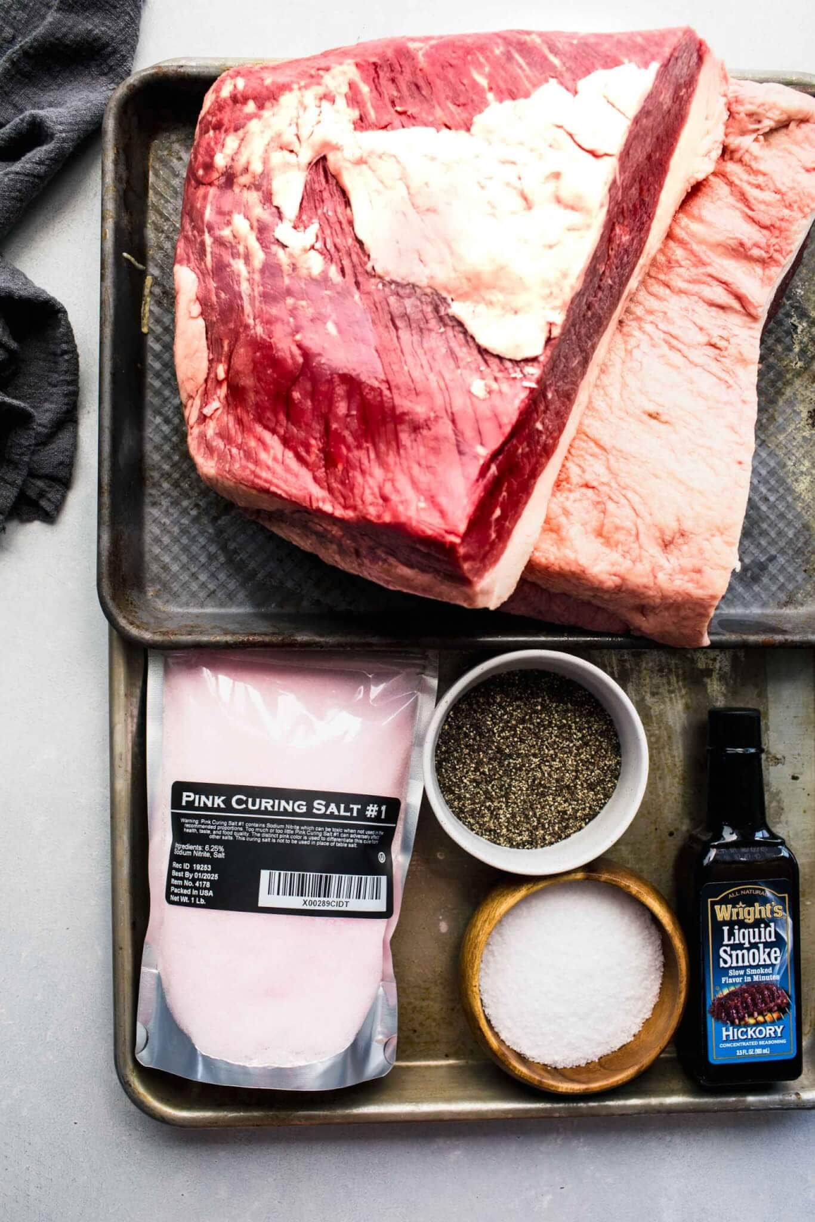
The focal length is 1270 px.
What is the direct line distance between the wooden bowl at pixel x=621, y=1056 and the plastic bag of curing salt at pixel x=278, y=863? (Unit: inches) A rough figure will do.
6 in

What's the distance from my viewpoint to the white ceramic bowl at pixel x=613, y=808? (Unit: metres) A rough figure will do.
0.47 m

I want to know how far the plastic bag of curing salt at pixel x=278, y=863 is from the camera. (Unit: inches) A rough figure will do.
19 in

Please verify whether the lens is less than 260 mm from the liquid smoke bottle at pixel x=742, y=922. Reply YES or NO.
NO

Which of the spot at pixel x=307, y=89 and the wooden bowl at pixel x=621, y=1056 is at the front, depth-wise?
the spot at pixel x=307, y=89

